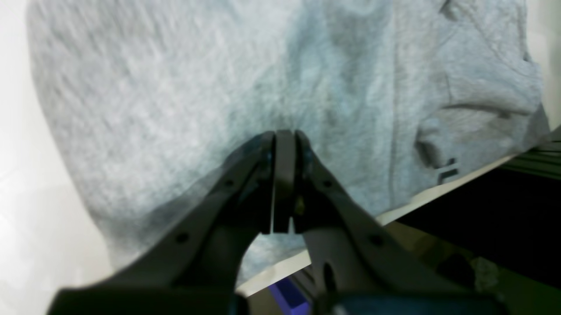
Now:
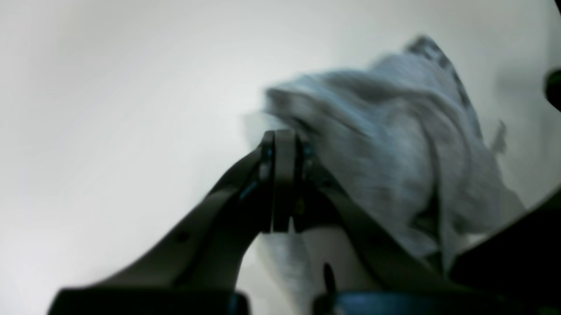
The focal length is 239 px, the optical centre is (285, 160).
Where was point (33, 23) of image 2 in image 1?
out of view
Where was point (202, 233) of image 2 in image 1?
on the gripper
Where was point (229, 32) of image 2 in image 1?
out of view
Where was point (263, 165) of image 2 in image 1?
on the gripper
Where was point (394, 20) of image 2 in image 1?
out of view
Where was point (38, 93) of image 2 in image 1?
out of view
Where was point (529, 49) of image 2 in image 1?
out of view
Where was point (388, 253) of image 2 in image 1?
on the gripper
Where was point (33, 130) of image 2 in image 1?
out of view
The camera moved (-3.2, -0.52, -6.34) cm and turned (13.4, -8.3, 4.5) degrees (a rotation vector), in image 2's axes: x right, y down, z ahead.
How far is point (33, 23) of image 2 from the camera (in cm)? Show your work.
Same point in image 1: out of view, so can't triangulate
Estimated depth ≈ 14.8 cm
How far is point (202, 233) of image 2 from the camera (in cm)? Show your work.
Same point in image 1: it moves with the camera, so can't triangulate
Estimated depth ≈ 6.3 cm
